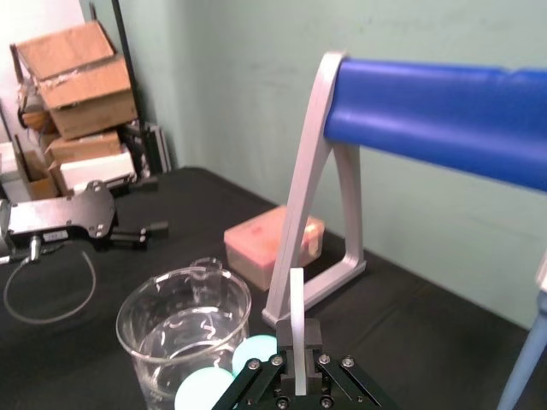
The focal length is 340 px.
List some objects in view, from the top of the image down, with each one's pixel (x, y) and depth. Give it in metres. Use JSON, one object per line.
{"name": "brown cardboard box", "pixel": [85, 89], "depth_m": 1.513}
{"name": "blue and silver stand", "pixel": [483, 121], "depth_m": 0.217}
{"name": "brown cardboard box", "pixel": [61, 151], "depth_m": 1.524}
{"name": "white box", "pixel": [76, 175], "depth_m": 1.544}
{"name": "pink plastic box", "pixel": [252, 245], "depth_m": 0.426}
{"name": "clear glass beaker", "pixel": [178, 324], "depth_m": 0.287}
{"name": "mint green ball", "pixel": [261, 348], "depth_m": 0.202}
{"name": "mint green ball", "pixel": [203, 388], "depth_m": 0.180}

